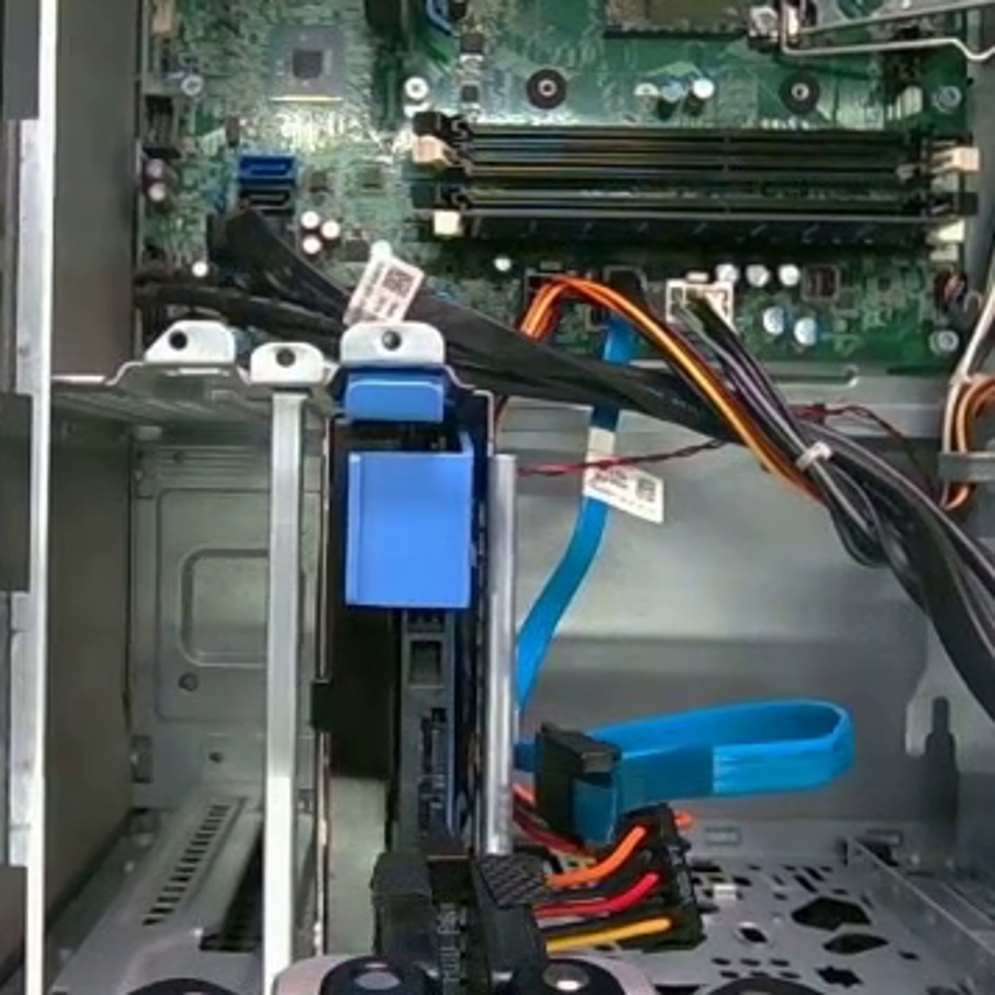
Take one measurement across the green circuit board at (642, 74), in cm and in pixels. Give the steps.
Real span ≈ 24.6 cm
Endpoints: (147, 57), (966, 86)
Apparent span = √((966 - 147)² + (86 - 57)²) = 820 px
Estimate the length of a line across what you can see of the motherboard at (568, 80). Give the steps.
Real span ≈ 24.6 cm
Endpoints: (147, 76), (969, 84)
Apparent span = √((969 - 147)² + (84 - 76)²) = 822 px
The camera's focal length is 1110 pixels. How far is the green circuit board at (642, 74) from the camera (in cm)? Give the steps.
Distance = focal length · real span / apparent span = 1110 · 24.6 / 820 = 33.3 cm
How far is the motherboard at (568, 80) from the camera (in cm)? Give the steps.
Distance = focal length · real span / apparent span = 1110 · 24.6 / 822 = 33.2 cm
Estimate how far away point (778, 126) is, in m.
0.33
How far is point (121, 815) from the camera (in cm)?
32.3
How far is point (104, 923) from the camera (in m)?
0.24
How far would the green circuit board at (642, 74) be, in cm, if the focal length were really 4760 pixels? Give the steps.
Distance = focal length · real span / apparent span = 4760 · 24.6 / 820 = 142.8 cm
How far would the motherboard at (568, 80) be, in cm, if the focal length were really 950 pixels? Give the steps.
Distance = focal length · real span / apparent span = 950 · 24.6 / 822 = 28.4 cm
